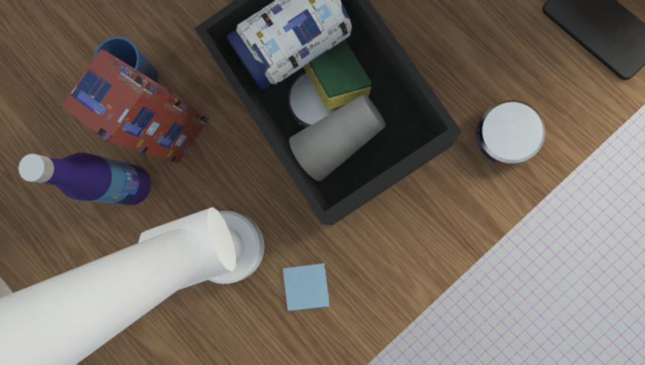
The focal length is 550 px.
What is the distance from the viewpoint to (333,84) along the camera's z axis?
70.8 cm

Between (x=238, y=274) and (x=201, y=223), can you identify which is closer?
(x=201, y=223)

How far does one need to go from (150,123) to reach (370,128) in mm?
273

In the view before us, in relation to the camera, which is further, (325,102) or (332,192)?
(332,192)

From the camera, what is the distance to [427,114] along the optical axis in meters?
0.72

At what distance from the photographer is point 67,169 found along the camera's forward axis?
0.63 m

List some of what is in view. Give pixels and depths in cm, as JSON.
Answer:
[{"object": "jar", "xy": [288, 36], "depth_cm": 65.6}, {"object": "tile", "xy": [306, 287], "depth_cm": 77.3}, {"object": "sponge", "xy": [338, 76], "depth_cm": 71.6}, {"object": "box", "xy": [133, 109], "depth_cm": 62.1}]

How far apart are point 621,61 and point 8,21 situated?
91.7 cm

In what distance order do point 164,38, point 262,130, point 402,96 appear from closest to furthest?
1. point 262,130
2. point 402,96
3. point 164,38

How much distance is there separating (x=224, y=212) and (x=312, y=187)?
0.14m

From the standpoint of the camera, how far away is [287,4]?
25.94 inches

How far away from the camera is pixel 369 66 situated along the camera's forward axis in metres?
0.79

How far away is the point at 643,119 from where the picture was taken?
158.1cm

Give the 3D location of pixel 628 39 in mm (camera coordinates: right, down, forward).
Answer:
(413, -192, 740)

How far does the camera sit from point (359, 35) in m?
0.79

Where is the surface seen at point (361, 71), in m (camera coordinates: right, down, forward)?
(0.052, -0.147, 0.725)

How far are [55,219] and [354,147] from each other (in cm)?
47.4

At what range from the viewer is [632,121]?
1.58m
